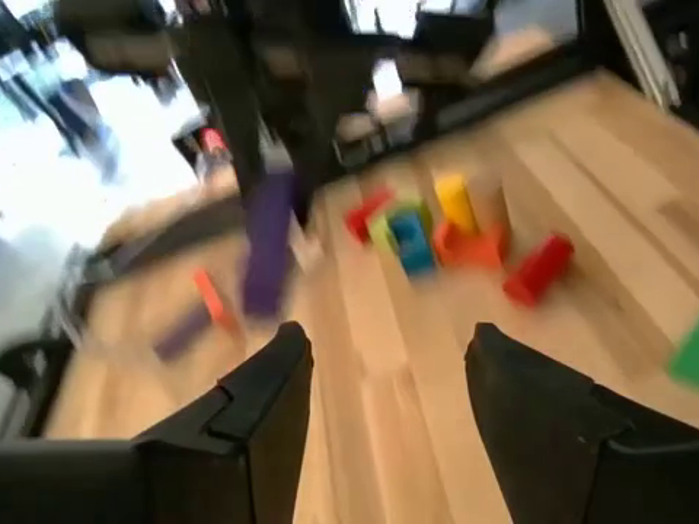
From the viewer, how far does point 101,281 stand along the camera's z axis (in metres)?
0.656

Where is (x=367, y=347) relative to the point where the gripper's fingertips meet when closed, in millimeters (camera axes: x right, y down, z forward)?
(7, 55, 306)

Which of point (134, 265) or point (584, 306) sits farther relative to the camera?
point (134, 265)

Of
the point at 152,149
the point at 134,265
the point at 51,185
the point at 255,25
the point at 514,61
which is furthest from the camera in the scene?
the point at 51,185

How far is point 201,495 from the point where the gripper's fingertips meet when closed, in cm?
6.9

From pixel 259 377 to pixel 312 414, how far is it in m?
0.332

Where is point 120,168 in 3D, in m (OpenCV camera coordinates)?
(-1.701, -0.696, 3.467)

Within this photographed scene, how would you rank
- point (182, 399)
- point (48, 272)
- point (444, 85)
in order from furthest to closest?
point (48, 272) > point (182, 399) > point (444, 85)

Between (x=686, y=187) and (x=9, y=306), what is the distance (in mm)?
3206

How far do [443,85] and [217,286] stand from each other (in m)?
0.352

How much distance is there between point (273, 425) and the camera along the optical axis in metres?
0.069

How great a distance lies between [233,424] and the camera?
0.061 metres

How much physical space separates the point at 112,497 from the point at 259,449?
29 millimetres

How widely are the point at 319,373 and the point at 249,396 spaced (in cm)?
35.6

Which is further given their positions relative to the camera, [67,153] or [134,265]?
[67,153]

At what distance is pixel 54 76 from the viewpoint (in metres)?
3.664

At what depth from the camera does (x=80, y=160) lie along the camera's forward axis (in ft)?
12.601

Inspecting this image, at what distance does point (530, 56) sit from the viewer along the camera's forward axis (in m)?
0.594

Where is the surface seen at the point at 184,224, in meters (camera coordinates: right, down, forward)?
(-0.232, -0.052, 0.659)

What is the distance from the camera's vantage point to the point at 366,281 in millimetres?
472

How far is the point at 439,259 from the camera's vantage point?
0.444 meters

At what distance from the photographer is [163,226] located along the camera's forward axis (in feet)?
2.231

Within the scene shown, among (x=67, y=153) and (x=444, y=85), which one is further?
(x=67, y=153)

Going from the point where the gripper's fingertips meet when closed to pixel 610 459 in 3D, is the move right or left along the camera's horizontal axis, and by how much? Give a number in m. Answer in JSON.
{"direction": "right", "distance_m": 0.023}

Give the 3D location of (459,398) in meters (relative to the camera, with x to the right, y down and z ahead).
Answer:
(0.082, 0.102, 0.351)

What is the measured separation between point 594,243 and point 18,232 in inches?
157.92

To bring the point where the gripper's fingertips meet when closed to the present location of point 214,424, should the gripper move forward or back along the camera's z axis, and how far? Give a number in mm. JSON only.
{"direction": "back", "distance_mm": 48}
